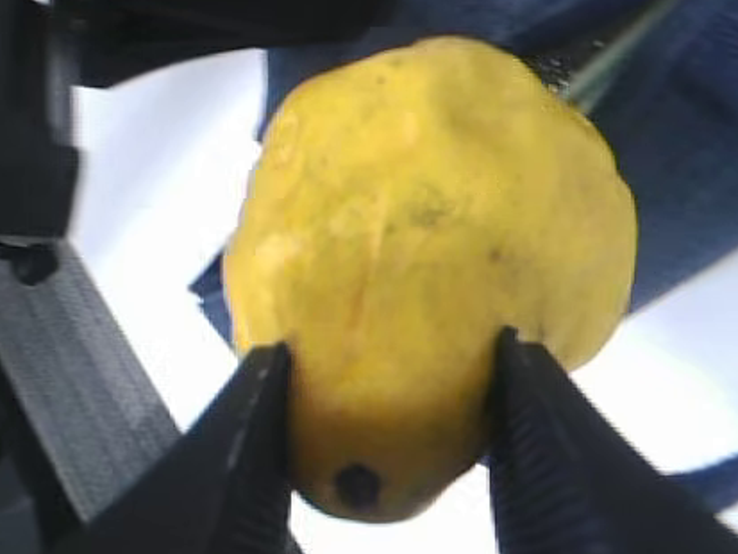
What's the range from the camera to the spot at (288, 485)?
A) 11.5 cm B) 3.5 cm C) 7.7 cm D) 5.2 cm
A
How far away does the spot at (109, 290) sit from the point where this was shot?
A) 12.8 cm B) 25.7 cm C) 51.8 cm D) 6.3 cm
C
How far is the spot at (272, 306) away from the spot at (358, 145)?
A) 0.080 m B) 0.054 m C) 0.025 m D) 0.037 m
C
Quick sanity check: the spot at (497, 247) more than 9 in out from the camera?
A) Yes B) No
B
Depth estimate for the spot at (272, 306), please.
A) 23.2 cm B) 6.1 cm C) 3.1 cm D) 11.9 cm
D
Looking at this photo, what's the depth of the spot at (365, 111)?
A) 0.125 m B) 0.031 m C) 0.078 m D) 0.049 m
A
